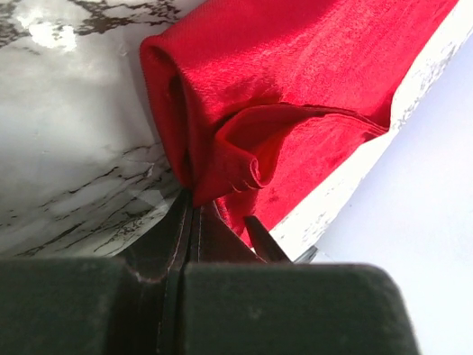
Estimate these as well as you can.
- measured fingertip distance to the cloth at column 272, row 80 (cm): 5.7
